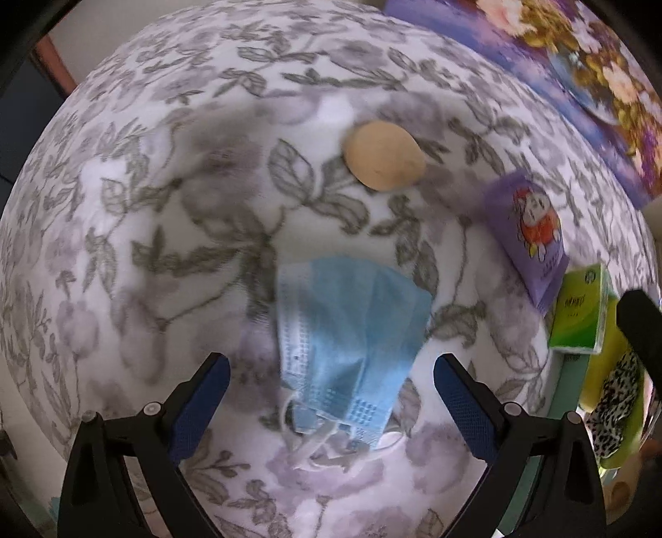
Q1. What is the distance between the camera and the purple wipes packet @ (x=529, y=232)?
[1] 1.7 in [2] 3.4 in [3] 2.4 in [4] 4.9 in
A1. [4] 4.9 in

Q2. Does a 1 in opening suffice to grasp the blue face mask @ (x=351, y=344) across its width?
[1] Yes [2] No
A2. [2] No

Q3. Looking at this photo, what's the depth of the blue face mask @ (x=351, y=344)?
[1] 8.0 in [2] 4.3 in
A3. [2] 4.3 in

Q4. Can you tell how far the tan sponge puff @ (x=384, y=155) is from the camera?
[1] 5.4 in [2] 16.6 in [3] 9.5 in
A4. [1] 5.4 in

